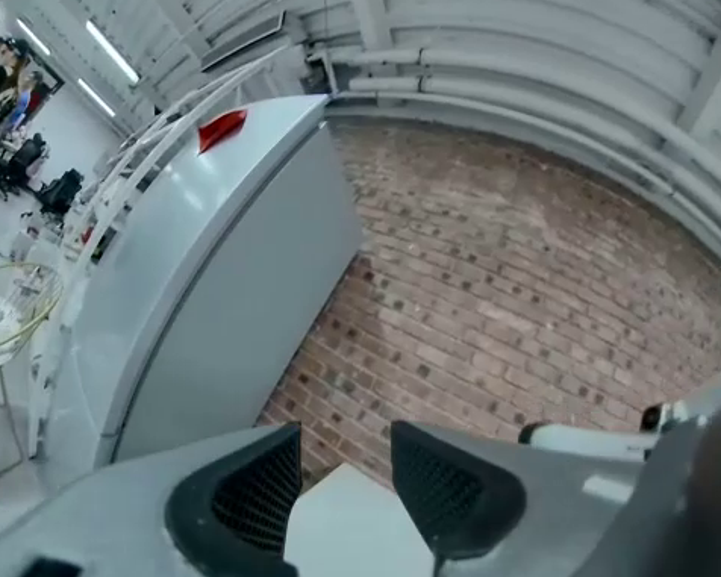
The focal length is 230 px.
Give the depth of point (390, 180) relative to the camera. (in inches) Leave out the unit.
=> 44.9
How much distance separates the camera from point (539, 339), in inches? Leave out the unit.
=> 26.9
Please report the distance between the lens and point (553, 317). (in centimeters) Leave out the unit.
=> 70.1
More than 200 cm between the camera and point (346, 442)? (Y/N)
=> N
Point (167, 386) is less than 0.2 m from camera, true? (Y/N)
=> N
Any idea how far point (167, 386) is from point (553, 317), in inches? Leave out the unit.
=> 46.2
